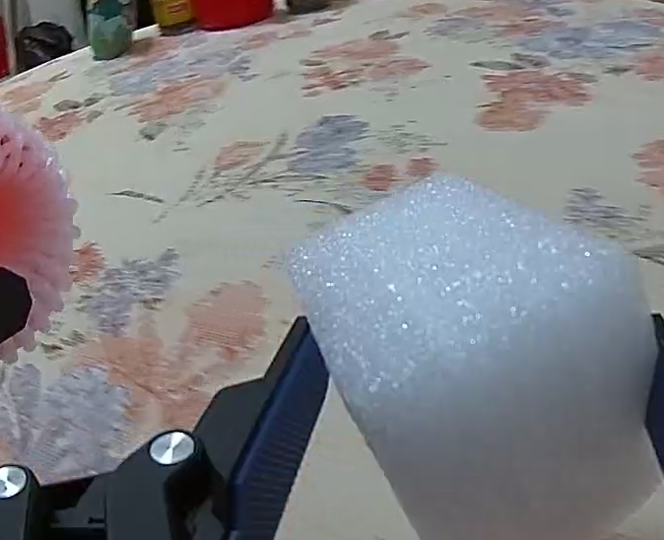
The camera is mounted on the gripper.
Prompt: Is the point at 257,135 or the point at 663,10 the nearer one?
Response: The point at 257,135.

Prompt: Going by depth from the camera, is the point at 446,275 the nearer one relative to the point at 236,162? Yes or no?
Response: Yes.

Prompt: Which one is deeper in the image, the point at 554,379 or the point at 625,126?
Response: The point at 625,126.

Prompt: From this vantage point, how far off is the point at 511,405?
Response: 9.3 centimeters.

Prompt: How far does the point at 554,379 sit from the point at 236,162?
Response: 42.3 centimeters.

